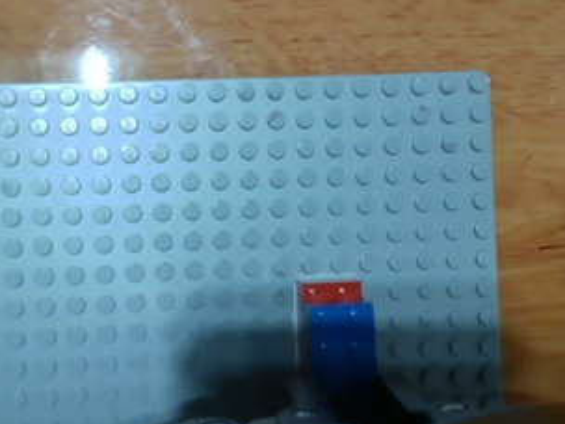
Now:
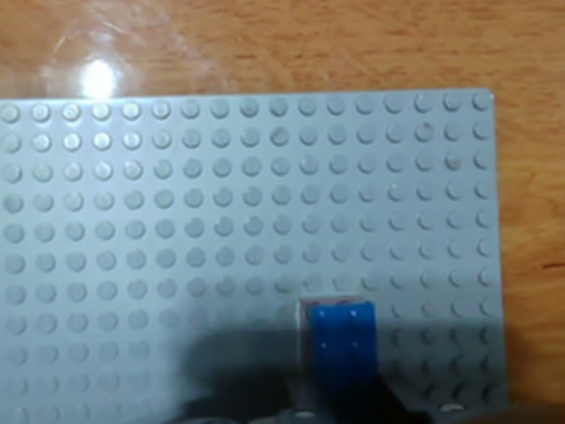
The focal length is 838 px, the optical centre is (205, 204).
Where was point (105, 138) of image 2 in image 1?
[102, 122]
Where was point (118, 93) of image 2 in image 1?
[115, 78]
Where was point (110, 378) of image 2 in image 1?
[108, 361]
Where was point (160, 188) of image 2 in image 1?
[157, 172]
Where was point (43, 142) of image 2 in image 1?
[40, 126]
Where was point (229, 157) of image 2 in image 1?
[226, 140]
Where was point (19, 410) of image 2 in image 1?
[18, 393]
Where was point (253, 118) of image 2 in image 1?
[250, 102]
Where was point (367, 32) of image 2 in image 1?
[363, 16]
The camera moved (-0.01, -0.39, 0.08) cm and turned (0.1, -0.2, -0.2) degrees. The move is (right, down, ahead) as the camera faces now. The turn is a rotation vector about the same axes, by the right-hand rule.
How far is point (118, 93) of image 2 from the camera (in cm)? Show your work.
Same point in image 1: (115, 78)
Lens distortion: small
With the camera's turn undone = (115, 78) rotated by (-0.1, 0.2, 0.2) degrees = (118, 79)
Shift in y = 79 - 93 = -14 px
Pixels from centre = 79 - 204 = -125 px
Depth = (focal length · move down - pixels from centre · move ahead) / shift = (838 · (-0.39) - (-125) · 0.08) / (-14) = (-326.82 - (-10)) / (-14) = -316.82 / (-14) = 22.6 cm
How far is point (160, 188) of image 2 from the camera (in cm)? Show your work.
Same point in image 1: (157, 172)
Lens distortion: small
With the camera's turn undone = (157, 172) rotated by (-0.1, 0.2, 0.2) degrees = (160, 173)
Shift in y = 173 - 188 = -15 px
Pixels from centre = 173 - 204 = -31 px
Depth = (focal length · move down - pixels from centre · move ahead) / shift = (838 · (-0.39) - (-31) · 0.08) / (-15) = (-326.82 - (-2.48)) / (-15) = -324.34 / (-15) = 21.6 cm
